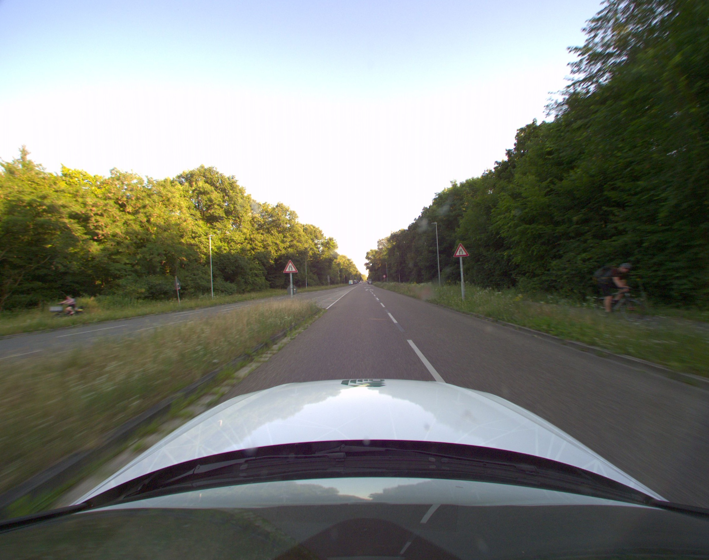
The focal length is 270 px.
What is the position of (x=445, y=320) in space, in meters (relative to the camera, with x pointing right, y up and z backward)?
(3.26, -1.57, -10.03)

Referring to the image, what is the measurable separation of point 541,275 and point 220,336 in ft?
55.3

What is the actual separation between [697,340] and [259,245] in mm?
51612

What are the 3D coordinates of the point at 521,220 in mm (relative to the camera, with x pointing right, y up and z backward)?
(9714, 3449, -15938)

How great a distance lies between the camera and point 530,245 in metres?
14.7

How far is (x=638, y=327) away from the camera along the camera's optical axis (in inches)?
227

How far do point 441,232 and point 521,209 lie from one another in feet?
64.0

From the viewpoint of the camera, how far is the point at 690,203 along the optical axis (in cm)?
877

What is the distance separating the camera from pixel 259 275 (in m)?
46.8

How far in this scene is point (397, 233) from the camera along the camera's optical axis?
75293mm

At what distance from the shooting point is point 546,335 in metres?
6.95

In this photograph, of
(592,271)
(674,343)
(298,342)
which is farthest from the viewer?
(592,271)

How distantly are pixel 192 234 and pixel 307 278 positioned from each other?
3561cm

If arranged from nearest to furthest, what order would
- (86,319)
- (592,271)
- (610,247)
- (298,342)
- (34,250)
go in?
1. (298,342)
2. (592,271)
3. (610,247)
4. (86,319)
5. (34,250)

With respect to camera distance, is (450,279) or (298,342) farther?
(450,279)

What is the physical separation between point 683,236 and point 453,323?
743cm

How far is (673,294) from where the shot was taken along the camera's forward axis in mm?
8776

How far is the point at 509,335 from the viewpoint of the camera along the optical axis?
7154 mm

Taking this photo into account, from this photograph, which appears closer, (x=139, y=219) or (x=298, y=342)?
(x=298, y=342)

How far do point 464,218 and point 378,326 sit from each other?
52.6 ft

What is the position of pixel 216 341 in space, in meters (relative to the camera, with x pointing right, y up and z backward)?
(-2.86, -1.25, -5.32)

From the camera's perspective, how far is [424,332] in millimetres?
7717

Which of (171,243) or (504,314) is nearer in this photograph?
(504,314)
